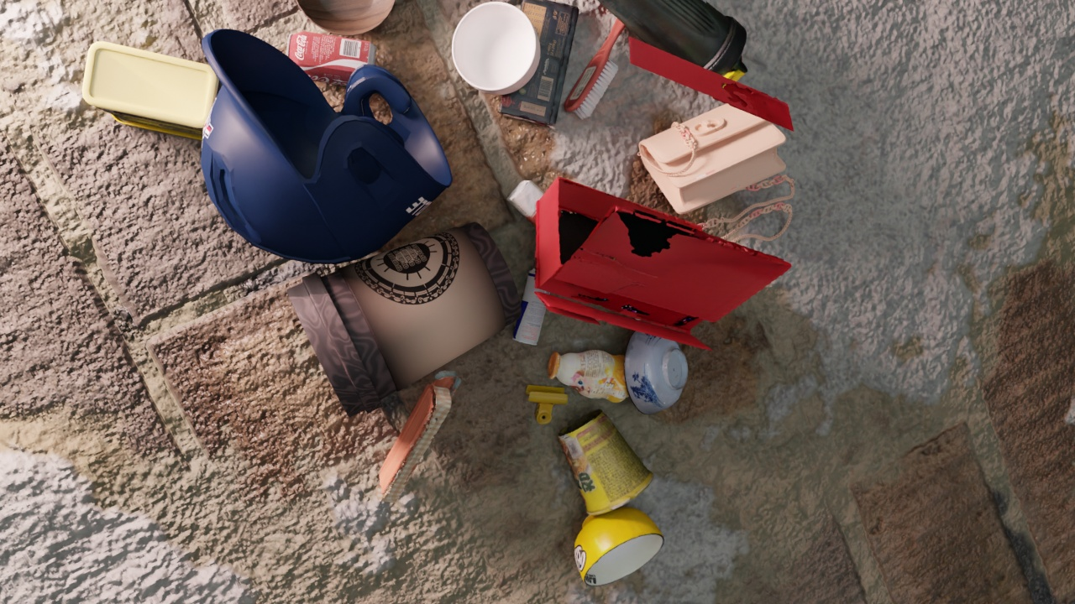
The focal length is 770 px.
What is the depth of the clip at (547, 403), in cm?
99.7
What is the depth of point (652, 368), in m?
0.958
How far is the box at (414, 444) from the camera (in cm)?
91.0
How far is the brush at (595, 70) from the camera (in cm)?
97.3
